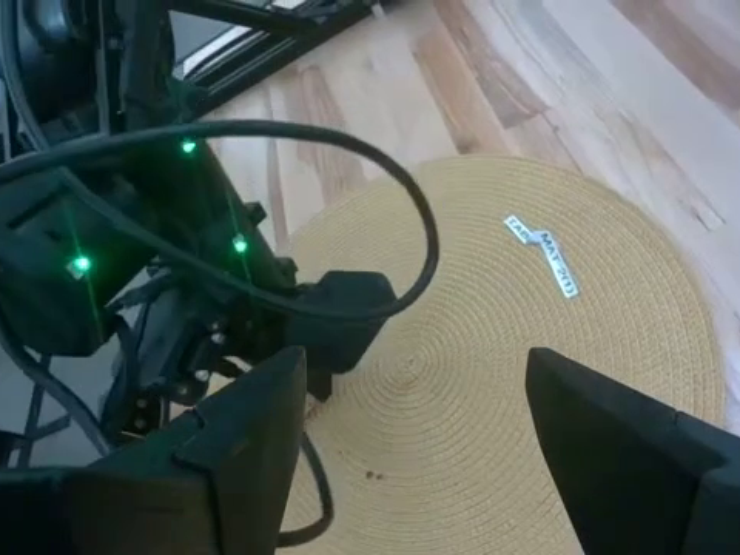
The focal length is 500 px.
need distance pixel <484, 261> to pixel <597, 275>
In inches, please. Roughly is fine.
roughly 3 inches
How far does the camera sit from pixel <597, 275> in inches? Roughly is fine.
roughly 13 inches
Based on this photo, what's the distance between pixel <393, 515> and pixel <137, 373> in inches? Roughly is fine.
roughly 7 inches
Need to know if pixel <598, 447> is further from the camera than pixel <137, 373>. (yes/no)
no
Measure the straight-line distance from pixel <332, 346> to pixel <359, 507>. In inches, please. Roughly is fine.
roughly 5 inches
